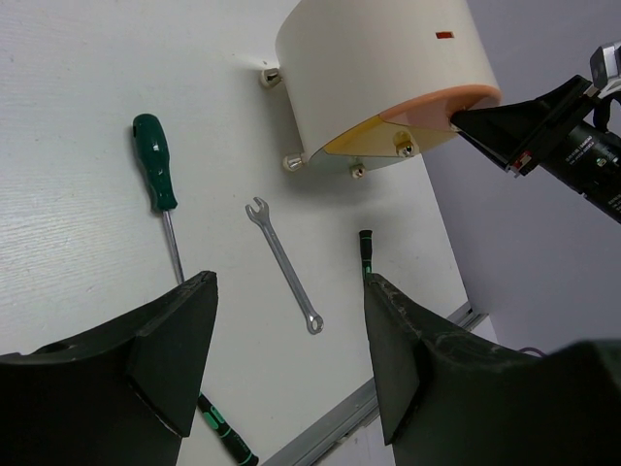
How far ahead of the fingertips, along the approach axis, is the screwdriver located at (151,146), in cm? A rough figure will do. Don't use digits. twenty-two centimetres
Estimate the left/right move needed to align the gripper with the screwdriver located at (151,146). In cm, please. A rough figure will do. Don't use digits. fourteen centimetres to the left
